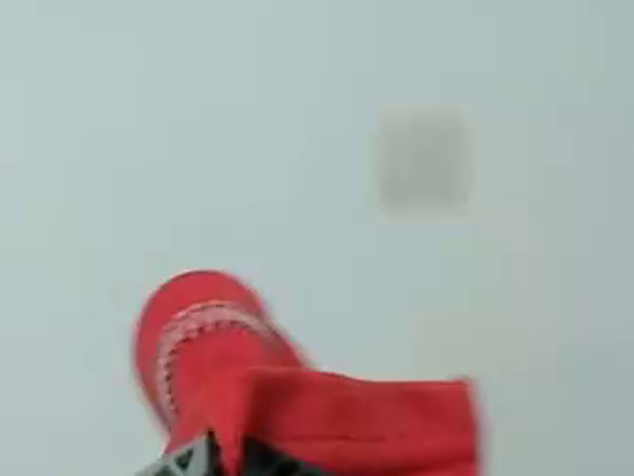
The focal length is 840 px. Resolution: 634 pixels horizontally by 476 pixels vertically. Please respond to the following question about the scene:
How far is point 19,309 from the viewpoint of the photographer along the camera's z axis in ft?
1.645

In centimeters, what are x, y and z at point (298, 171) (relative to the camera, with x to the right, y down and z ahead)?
(-1.2, -4.1, 53.2)

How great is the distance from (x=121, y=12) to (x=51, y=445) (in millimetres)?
262

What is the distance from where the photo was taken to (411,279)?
0.544m

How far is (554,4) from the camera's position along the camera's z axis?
0.544 m

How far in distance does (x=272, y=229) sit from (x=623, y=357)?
0.256 m

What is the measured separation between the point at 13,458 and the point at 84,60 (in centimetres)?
24.3

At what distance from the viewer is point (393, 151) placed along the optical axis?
1.778 ft

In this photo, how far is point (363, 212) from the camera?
0.543 metres

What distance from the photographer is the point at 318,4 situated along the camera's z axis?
1.702 feet

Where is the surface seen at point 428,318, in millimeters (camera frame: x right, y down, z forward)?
(73, 53, 545)

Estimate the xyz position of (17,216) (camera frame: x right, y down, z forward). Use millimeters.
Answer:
(-178, -13, 498)

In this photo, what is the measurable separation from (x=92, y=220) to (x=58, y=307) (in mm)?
57

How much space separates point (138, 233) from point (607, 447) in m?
0.353

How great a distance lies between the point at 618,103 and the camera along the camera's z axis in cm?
55.6

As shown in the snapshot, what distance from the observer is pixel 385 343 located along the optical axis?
541 millimetres

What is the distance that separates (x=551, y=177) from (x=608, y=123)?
4.9 centimetres

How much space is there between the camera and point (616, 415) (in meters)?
0.582
